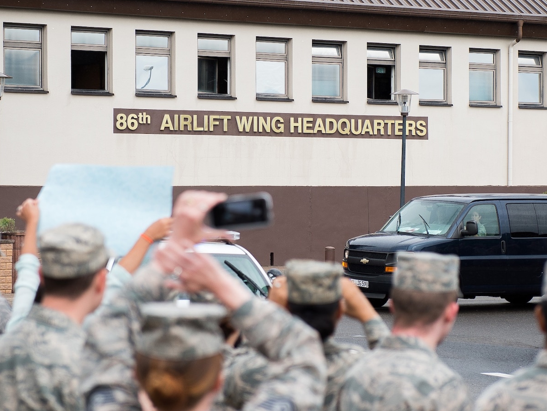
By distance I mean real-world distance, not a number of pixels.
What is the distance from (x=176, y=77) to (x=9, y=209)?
18.0ft

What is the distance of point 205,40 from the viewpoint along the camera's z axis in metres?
27.3

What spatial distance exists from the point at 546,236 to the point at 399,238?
302 centimetres

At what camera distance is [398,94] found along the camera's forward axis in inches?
901

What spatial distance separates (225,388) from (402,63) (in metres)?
26.5

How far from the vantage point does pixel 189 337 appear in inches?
95.3

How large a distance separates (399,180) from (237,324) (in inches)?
1047

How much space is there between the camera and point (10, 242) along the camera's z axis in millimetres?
20981

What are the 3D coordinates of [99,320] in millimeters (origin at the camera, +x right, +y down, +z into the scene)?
(-497, 328, 2941)

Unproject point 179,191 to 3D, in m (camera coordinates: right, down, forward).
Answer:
(-2.43, -0.35, 26.46)

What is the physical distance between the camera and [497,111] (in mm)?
30013

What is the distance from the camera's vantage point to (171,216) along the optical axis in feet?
14.6

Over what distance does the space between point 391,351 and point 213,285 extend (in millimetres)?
748

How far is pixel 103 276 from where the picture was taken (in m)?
3.24

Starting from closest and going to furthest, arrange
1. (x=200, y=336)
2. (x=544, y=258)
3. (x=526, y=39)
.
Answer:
(x=200, y=336) → (x=544, y=258) → (x=526, y=39)

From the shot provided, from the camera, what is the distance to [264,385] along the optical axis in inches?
105

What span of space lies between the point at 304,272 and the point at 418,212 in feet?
51.6

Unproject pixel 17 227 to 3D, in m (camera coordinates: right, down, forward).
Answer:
(-5.76, 0.49, 23.24)

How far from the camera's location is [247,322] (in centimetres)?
277

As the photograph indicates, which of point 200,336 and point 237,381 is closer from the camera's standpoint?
point 200,336

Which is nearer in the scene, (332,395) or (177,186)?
(332,395)

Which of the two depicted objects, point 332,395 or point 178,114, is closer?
point 332,395

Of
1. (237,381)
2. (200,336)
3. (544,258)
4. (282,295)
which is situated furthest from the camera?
(544,258)
